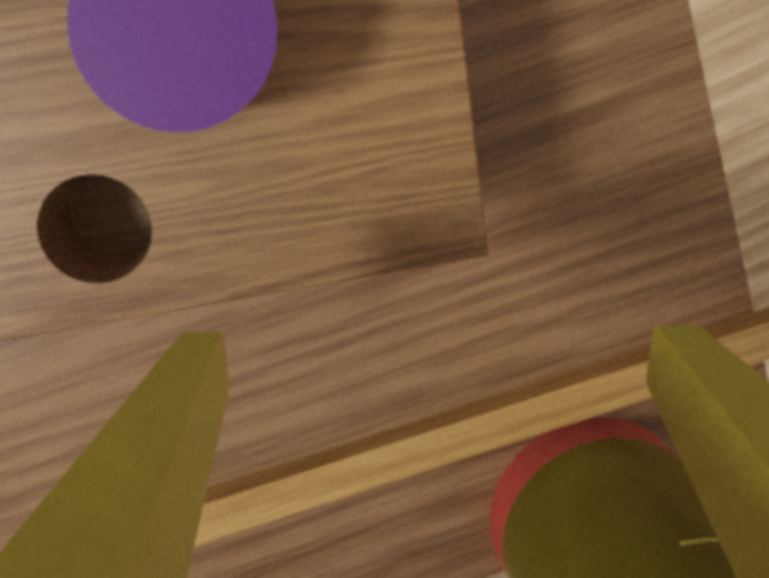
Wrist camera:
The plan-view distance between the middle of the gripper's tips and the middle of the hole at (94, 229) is 0.07 metres.
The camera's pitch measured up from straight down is 18°.
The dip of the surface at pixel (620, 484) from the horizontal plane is 90°.
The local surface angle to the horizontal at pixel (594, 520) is 90°.
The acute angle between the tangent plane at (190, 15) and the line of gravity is 90°.
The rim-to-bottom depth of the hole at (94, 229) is 0.03 metres.
